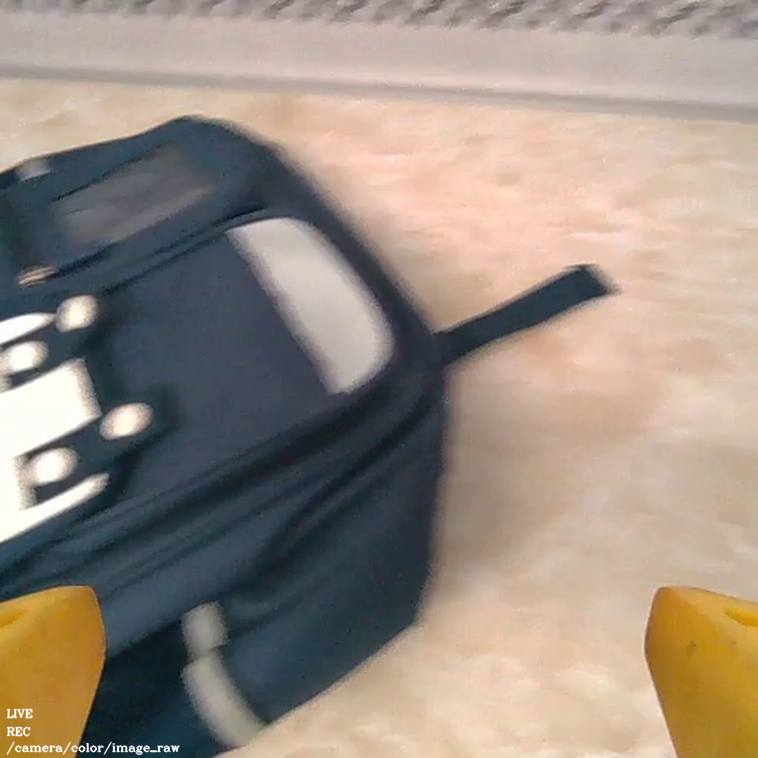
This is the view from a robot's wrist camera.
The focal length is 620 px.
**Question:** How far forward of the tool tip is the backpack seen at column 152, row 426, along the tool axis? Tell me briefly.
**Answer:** About 5.4 inches, forward only.

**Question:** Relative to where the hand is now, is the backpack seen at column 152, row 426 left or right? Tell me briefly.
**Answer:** The answer is left.

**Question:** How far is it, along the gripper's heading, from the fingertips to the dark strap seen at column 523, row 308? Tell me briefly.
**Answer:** I'd say 11.0 inches.

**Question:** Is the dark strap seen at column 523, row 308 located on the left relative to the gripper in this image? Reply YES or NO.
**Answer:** NO

